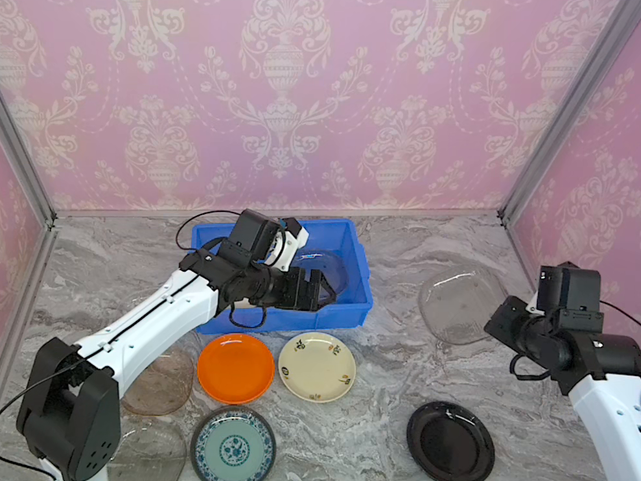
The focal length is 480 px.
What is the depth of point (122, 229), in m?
1.213
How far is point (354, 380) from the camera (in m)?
0.929
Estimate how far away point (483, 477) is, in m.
0.815
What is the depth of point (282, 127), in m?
1.076
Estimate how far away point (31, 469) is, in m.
0.511
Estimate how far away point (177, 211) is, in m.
1.266
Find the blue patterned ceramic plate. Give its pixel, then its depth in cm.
(233, 450), 85.8 cm
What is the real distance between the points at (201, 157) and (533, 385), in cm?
85.0
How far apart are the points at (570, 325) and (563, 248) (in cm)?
58.7
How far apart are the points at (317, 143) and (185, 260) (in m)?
0.601
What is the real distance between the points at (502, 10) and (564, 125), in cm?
30.9
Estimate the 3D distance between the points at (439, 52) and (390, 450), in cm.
76.0
